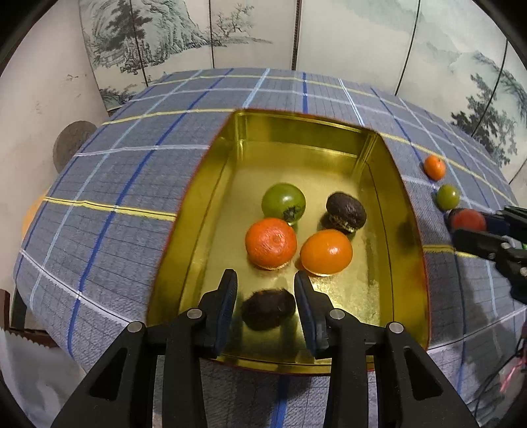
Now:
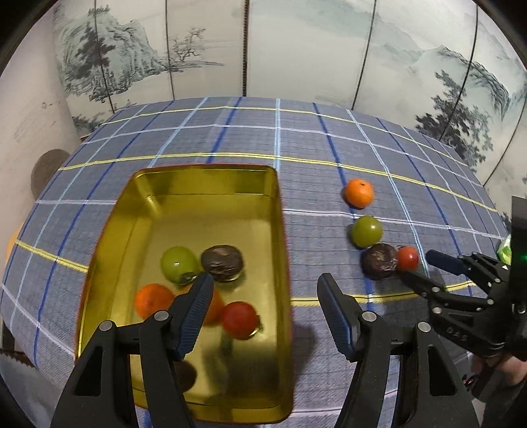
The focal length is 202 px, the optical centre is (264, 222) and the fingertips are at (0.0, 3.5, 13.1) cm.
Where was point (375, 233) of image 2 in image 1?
[455, 199]
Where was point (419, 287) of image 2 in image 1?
[484, 248]
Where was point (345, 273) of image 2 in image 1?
[438, 228]
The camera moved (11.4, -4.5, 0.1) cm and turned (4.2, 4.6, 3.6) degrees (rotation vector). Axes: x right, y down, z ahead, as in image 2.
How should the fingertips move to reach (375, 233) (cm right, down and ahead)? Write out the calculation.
Match in image 1: (455, 199)
Lens distortion: too large to triangulate
Depth by eye ≈ 19.3 cm
Right of the camera ≈ 12.0 cm
Down from the camera ≈ 1.1 cm
From the fingertips = (right, down, depth) − fingertips = (12.0, 1.1, 19.3) − (0.0, 3.5, 13.1) = (12.0, -2.4, 6.2) cm
Between the fingers? no
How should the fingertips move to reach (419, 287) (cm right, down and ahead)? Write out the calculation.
Match in image 1: (484, 248)
Lens distortion: too large to triangulate
Depth by eye ≈ 14.1 cm
Right of the camera ≈ 14.5 cm
Down from the camera ≈ 6.0 cm
From the fingertips = (right, down, depth) − fingertips = (14.5, 6.0, 14.1) − (0.0, 3.5, 13.1) = (14.5, 2.5, 1.0) cm
Between the fingers? no
